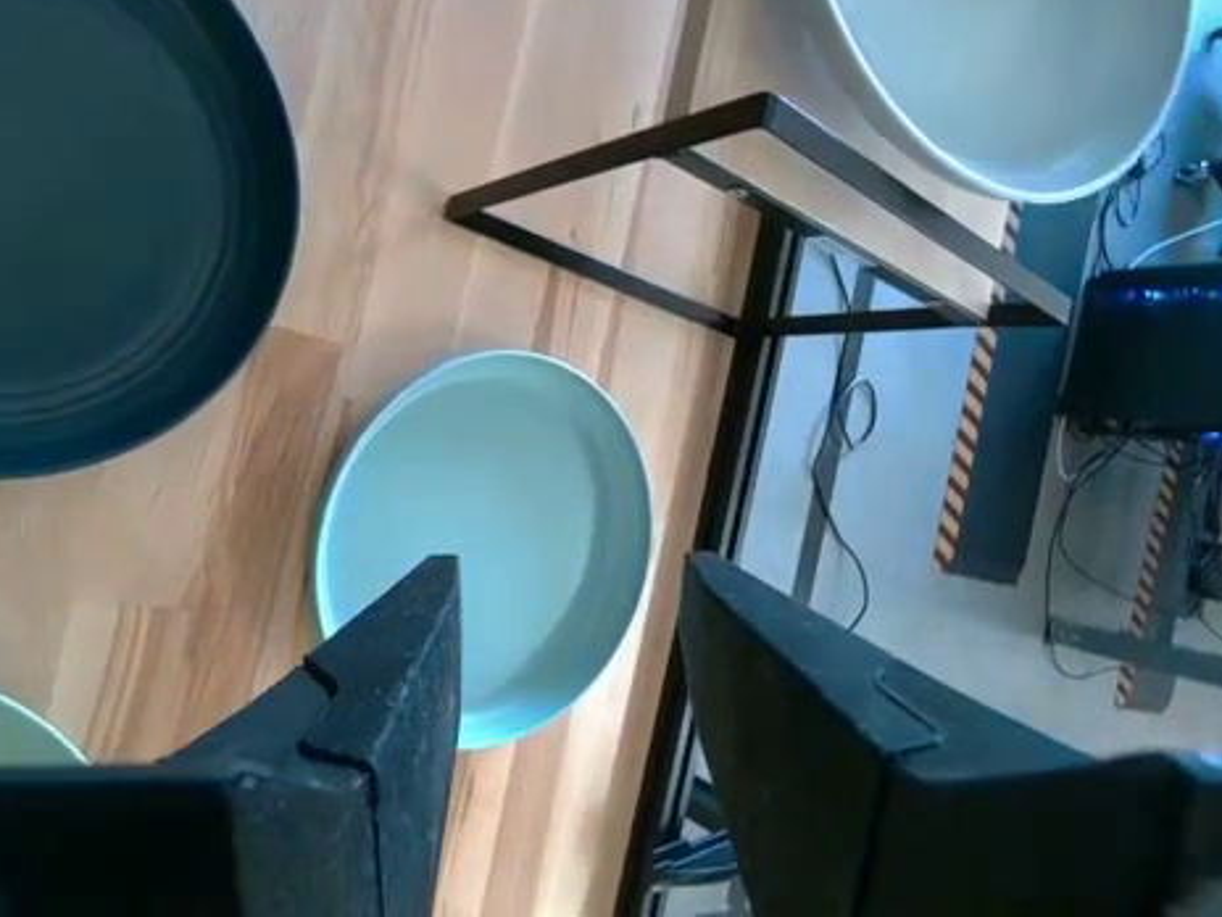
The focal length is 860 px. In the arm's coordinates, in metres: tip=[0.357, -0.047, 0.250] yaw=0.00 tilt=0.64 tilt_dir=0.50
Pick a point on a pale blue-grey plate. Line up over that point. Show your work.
Pale blue-grey plate: pixel (493, 478)
Where the gripper would land: (157, 452)
Error right in the image ≈ 0.155 m
Error up in the image ≈ -0.019 m
Image right, in the arm's axes = (cos(yaw), sin(yaw)) = (cos(0.00), sin(0.00)) = (1.000, 0.000)
Image up, in the arm's axes = (-sin(yaw), cos(yaw)) = (0.000, 1.000)
Move = error right × image right + error up × image up = 0.155 × (1.000, 0.000) + (-0.019) × (0.000, 1.000) = (0.155, -0.019) m
New position = tip + move = (0.357, -0.047) + (0.155, -0.019) = (0.512, -0.066) m
Distance to move = √(0.155² + (-0.019)²) = 0.156 m
Already lined up (within 0.02 m)? 0.156 ≥ 0.02, so no
